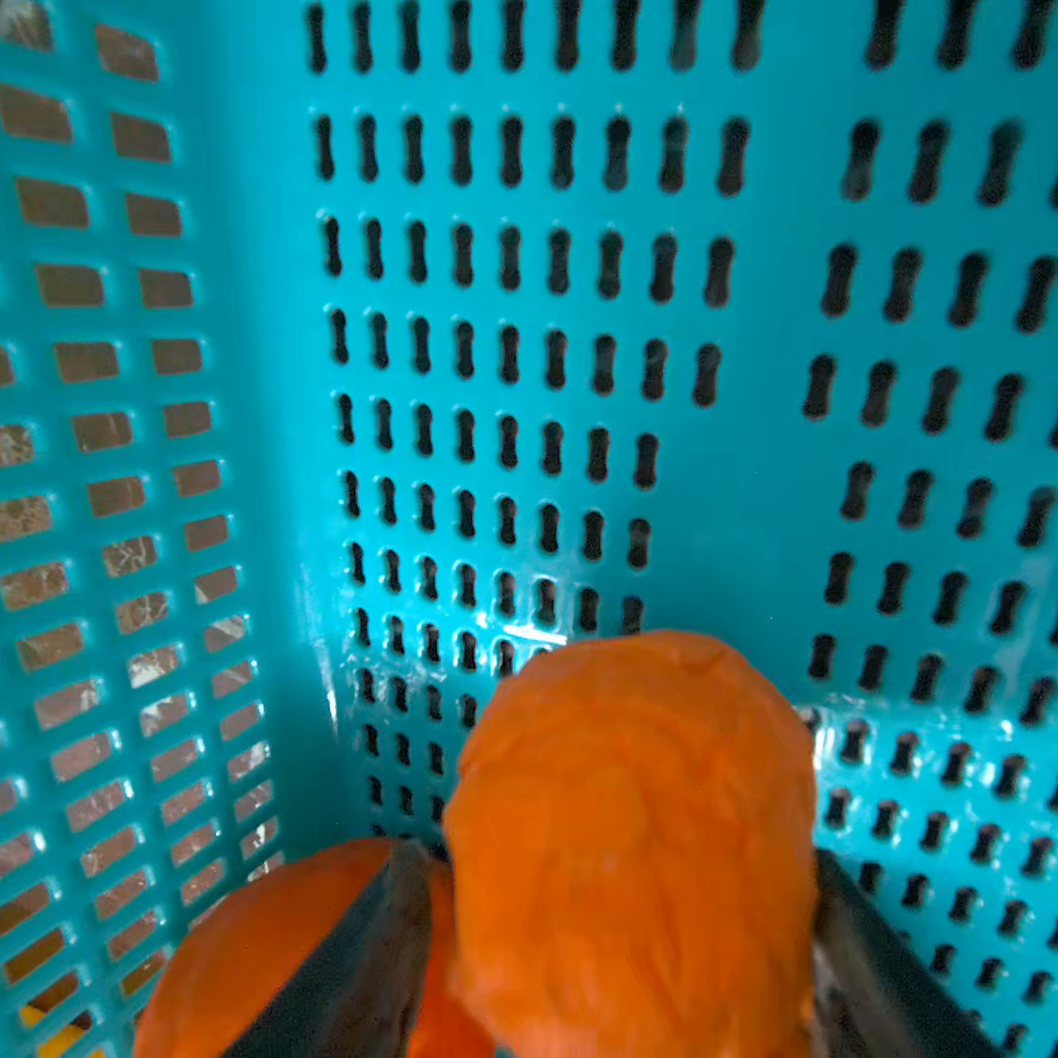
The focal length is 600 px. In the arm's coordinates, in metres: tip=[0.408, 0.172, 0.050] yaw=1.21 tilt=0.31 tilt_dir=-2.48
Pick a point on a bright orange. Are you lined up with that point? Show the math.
Bright orange: pixel (628, 824)
Going straight down, the gripper lands at: (648, 748)
Error right in the image ~ 0.007 m, after correcting for the viewing angle (in raw pixels, the point is left of the landing spot)
Error up in the image ~ 0.024 m, after correcting for the viewing angle (in raw pixels, the point is below the landing spot)
Image right, in the arm's axes = (cos(yaw), sin(yaw)) = (cos(1.21), sin(1.21)) = (0.353, 0.936)
Image up, in the arm's axes = (-sin(yaw), cos(yaw)) = (-0.936, 0.353)
Move = error right * image right + error up * image up = 0.007 * (0.353, 0.936) + 0.024 * (-0.936, 0.353) = (-0.020, 0.015) m
Goal = tip + move = (0.408, 0.172) + (-0.020, 0.015) = (0.388, 0.187) m
Length of the move = sqrt((-0.020)**2 + 0.015**2) = 0.025 m
Lined up (within 0.02 m)? 0.025 >= 0.02, so no
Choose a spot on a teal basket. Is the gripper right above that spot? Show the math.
Teal basket: pixel (339, 350)
Going straight down, the gripper lands at: (648, 748)
Error right in the image ~ -0.062 m
Error up in the image ~ 0.074 m
Image right, in the arm's axes = (cos(yaw), sin(yaw)) = (cos(1.21), sin(1.21)) = (0.353, 0.936)
Image up, in the arm's axes = (-sin(yaw), cos(yaw)) = (-0.936, 0.353)
Move = error right * image right + error up * image up = -0.062 * (0.353, 0.936) + 0.074 * (-0.936, 0.353) = (-0.091, -0.032) m
Goal = tip + move = (0.408, 0.172) + (-0.091, -0.032) = (0.317, 0.140) m
Length of the move = sqrt((-0.091)**2 + (-0.032)**2) = 0.096 m
Lined up (within 0.02 m)? 0.096 >= 0.02, so no
